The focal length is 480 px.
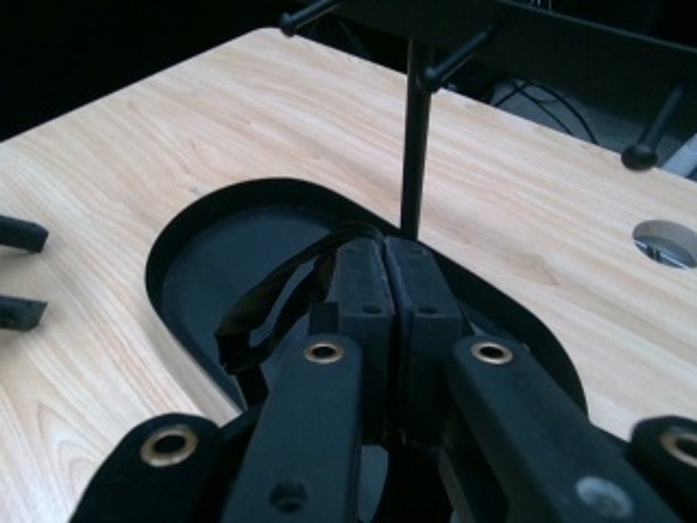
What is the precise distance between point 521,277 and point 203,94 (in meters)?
0.392

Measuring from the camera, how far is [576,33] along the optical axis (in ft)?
0.515

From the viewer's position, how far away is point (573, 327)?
0.301m

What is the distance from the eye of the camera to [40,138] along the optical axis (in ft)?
1.566

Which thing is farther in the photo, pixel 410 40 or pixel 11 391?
pixel 11 391

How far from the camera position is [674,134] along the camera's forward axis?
1.499 meters

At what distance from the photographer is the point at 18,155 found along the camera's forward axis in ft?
1.500

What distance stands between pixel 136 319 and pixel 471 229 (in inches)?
9.88

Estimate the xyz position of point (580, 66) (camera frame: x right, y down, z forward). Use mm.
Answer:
(79, -67, 162)

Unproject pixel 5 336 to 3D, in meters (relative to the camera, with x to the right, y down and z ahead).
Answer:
(-0.232, 0.051, 0.314)

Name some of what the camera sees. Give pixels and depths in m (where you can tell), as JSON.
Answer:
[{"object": "strap", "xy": [255, 312]}, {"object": "peg bar", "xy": [576, 55], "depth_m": 0.161}, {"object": "tray", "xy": [194, 256], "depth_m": 0.355}]

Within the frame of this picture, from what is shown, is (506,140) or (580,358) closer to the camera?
(580,358)

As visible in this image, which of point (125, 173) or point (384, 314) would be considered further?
point (125, 173)

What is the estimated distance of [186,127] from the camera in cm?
47.8

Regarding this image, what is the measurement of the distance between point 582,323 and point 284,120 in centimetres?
33.1

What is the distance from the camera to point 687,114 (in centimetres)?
15.2

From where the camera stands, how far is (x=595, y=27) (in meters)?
0.152

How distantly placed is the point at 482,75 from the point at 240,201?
1.393 metres
